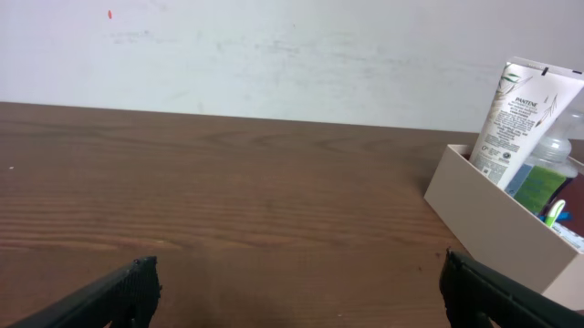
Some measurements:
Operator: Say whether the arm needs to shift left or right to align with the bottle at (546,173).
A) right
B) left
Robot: A
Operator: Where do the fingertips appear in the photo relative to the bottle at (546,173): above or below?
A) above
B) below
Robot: B
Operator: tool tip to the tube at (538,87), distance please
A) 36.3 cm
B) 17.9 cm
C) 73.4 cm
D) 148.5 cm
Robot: A
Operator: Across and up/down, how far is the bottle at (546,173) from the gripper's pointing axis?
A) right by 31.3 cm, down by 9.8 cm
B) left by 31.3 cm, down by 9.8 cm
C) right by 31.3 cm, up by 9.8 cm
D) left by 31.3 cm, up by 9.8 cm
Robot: A
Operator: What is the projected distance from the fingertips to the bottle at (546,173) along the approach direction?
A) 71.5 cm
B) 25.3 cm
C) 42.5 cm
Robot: B
